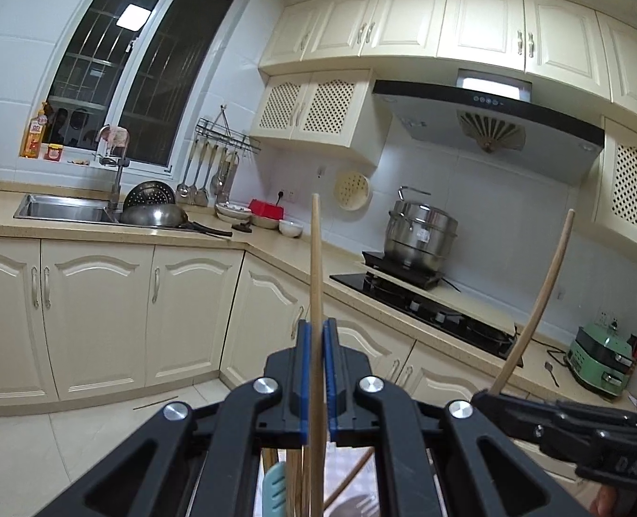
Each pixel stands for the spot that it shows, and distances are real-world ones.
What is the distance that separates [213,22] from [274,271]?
1524 millimetres

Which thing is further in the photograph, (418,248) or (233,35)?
(233,35)

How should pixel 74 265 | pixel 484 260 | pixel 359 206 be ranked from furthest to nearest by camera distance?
pixel 359 206, pixel 484 260, pixel 74 265

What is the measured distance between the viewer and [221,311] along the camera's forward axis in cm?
126.3

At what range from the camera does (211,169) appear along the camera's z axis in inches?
61.50

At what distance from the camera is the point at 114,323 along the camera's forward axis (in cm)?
84.7

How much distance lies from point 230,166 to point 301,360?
1749 mm

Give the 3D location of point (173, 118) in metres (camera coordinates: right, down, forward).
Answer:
(-0.813, -0.787, 1.339)

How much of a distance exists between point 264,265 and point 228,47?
51.15 inches

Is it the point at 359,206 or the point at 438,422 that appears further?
the point at 359,206

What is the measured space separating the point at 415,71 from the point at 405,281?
92.7cm

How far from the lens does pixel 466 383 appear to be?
71.1cm

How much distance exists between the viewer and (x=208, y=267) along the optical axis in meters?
1.128

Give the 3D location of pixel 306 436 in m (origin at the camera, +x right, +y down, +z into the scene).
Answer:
(-0.003, 0.049, 0.068)

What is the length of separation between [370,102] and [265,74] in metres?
0.795

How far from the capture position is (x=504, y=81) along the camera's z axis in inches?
30.74

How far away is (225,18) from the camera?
122.3 cm

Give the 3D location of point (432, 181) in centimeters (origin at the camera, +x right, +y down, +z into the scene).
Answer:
(57.1, -38.6, 133.8)

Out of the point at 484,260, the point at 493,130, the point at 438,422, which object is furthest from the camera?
the point at 484,260

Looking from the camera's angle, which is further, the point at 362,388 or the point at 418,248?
the point at 418,248

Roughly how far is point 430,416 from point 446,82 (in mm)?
1369

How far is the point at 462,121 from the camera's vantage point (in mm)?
982

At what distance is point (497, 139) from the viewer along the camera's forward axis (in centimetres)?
92.9
